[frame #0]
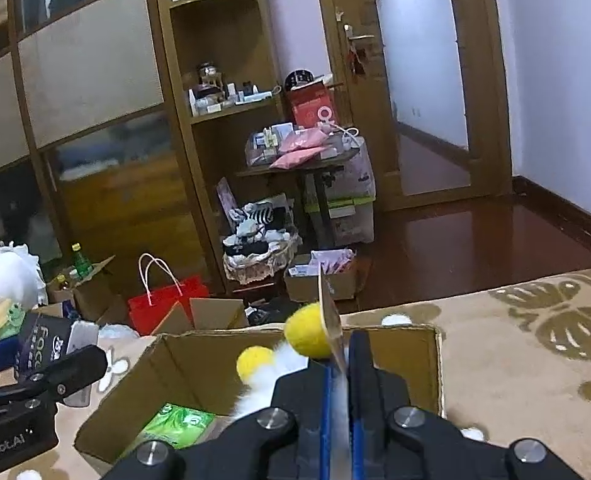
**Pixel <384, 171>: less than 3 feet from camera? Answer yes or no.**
no

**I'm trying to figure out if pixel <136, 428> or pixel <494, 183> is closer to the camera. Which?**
pixel <136, 428>

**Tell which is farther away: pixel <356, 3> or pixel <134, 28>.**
pixel <356, 3>

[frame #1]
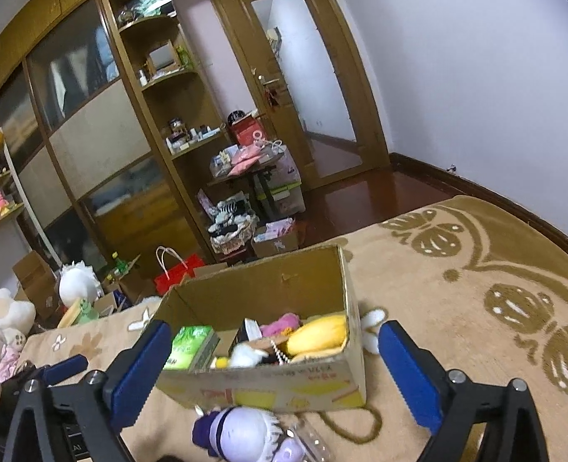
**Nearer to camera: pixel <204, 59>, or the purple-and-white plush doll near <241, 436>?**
the purple-and-white plush doll near <241, 436>

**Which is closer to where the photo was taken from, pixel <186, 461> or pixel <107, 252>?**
pixel <186, 461>

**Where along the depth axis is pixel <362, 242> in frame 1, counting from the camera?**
1.5 feet

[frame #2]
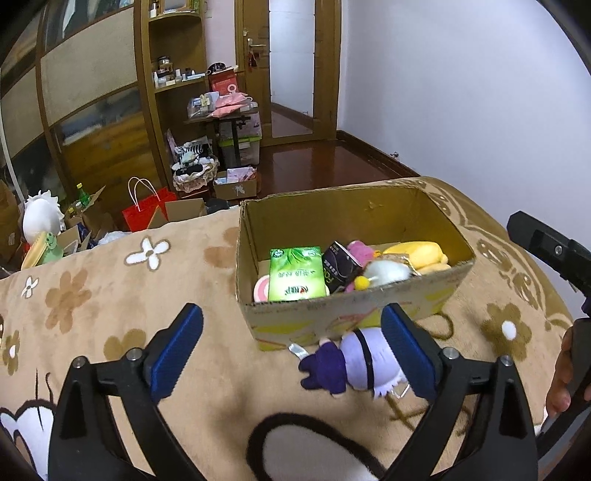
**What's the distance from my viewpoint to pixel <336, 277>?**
0.9 feet

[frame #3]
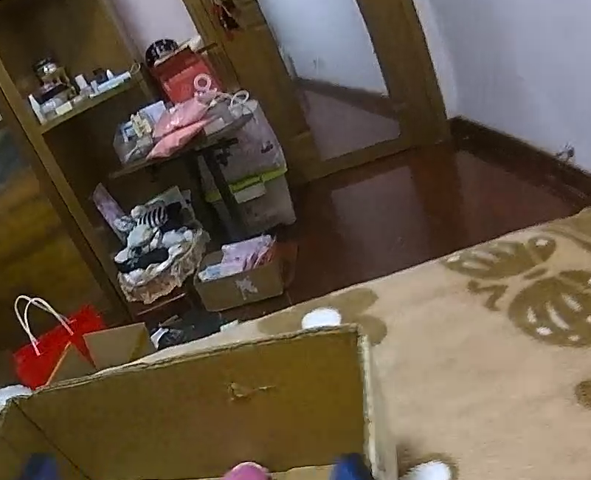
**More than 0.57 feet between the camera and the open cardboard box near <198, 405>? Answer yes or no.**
yes

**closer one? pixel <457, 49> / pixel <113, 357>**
pixel <113, 357>

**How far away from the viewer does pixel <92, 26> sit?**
4.2 feet

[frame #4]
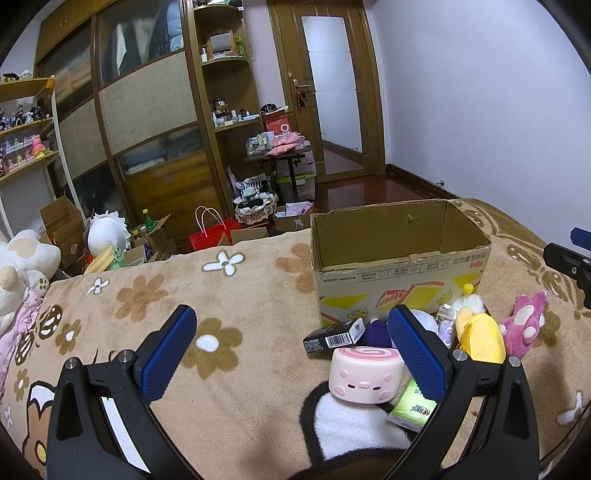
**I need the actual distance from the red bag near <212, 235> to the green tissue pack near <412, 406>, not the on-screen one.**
3.0 feet

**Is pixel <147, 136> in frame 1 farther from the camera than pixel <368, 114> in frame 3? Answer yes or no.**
no

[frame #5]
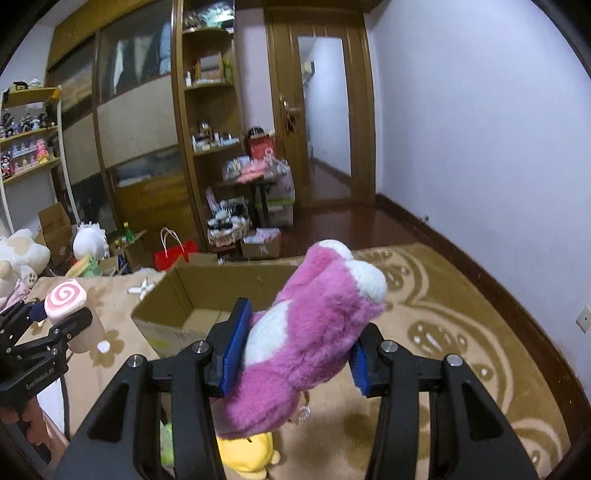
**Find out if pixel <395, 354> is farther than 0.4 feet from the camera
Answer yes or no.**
no

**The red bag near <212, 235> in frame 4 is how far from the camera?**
3.1 feet

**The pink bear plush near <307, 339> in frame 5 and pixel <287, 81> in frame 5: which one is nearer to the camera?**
the pink bear plush near <307, 339> in frame 5

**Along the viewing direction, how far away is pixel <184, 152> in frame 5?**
3.9 feet

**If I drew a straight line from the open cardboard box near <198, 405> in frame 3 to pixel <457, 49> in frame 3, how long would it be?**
6.3 feet

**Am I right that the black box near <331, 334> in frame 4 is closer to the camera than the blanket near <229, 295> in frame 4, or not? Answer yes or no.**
yes

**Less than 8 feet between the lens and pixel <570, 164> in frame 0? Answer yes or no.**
yes

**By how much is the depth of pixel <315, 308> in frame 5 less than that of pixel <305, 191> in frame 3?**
6.3 feet

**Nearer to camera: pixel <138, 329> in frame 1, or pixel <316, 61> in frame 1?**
pixel <138, 329> in frame 1

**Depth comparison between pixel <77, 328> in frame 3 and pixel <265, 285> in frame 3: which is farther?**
pixel <265, 285> in frame 3

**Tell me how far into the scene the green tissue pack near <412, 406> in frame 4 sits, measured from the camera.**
0.5 feet

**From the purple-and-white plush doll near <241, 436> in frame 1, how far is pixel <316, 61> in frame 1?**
7.0 feet

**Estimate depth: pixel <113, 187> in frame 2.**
3.4 feet

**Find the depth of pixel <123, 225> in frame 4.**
2.9 feet

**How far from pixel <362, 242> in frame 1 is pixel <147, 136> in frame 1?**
4.1 feet

